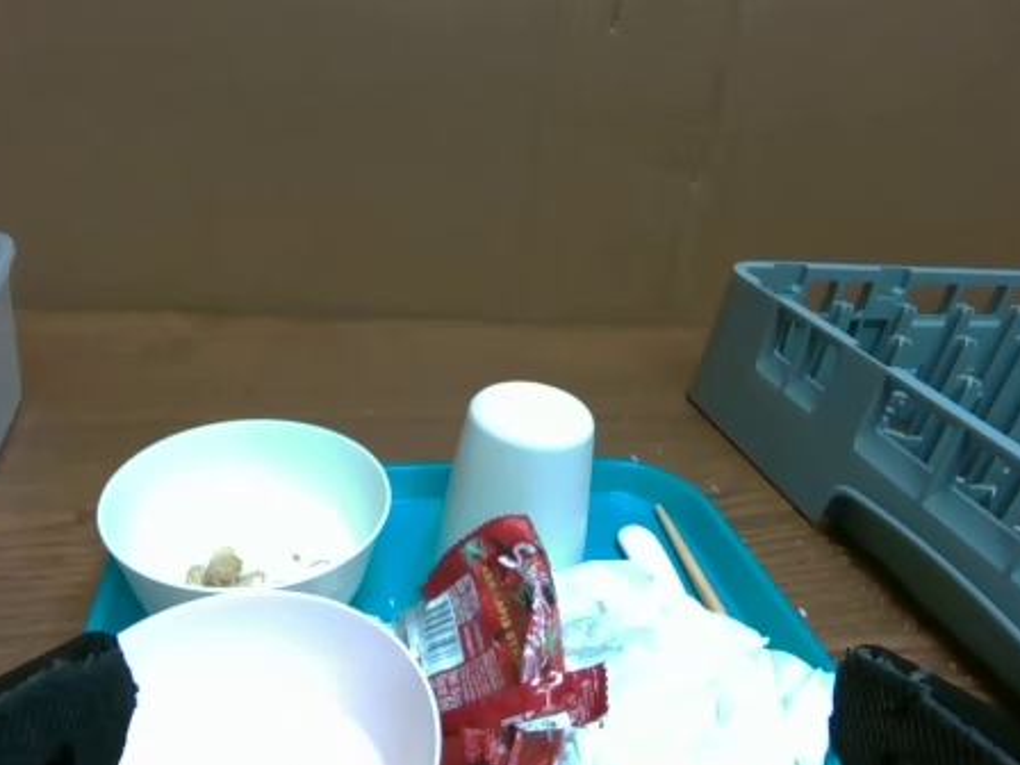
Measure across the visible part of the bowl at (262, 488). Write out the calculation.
Physical span ≈ 11.6 cm
Edges: (99, 521), (388, 504)
Apparent span = √((388 - 99)² + (521 - 504)²) = 289 px
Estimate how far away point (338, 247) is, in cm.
58.4
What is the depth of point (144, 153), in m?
0.52
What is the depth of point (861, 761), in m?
0.09
